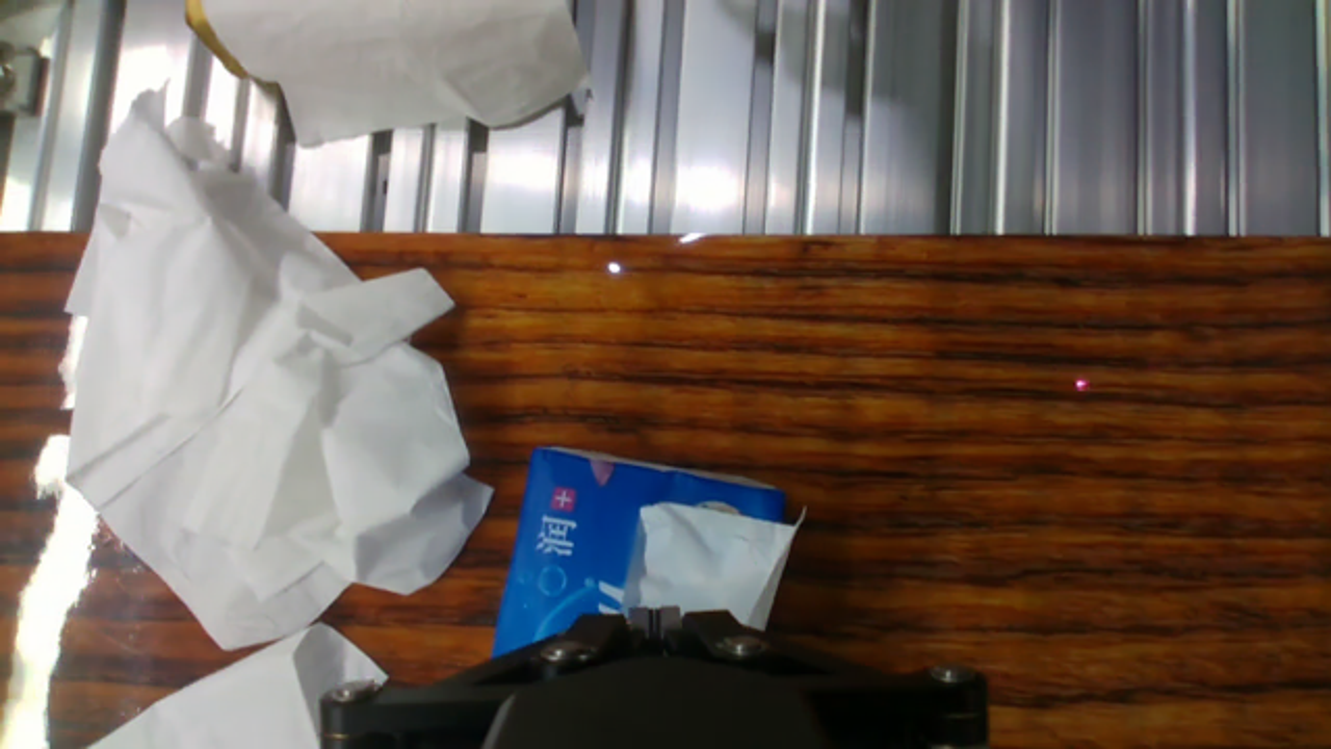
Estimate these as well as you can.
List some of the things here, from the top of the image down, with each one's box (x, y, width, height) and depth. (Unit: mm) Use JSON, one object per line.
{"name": "crumpled white tissue", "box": [204, 0, 382, 146], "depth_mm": 363}
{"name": "crumpled white tissue", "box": [67, 94, 424, 555], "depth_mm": 366}
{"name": "blue tissue pack", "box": [493, 447, 293, 208], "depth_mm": 328}
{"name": "crumpled white tissue", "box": [624, 503, 175, 125], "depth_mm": 327}
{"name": "crumpled white tissue", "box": [94, 624, 293, 125], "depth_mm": 357}

